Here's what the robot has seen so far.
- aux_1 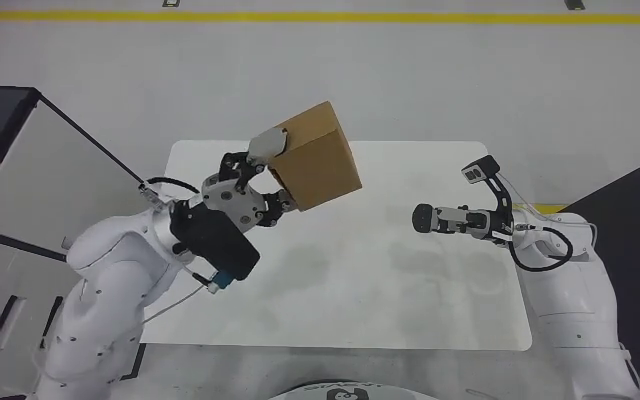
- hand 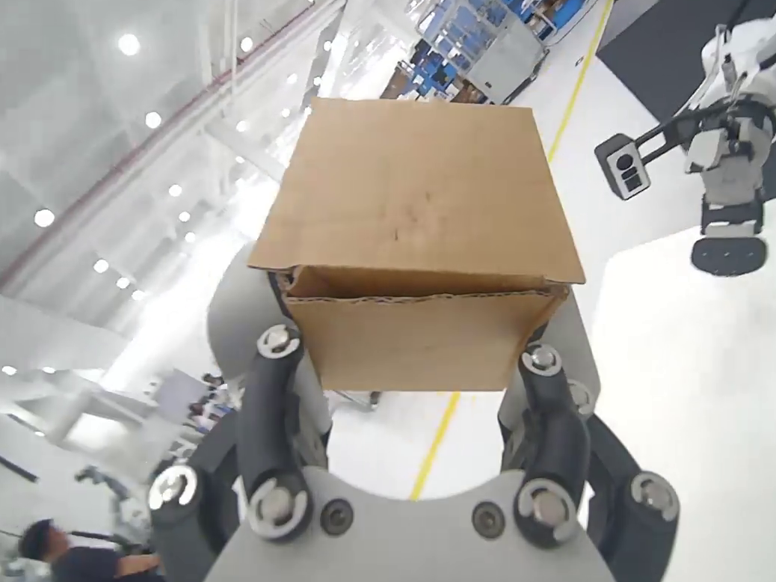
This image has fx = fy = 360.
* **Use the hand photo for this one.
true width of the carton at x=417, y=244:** 0.085 m
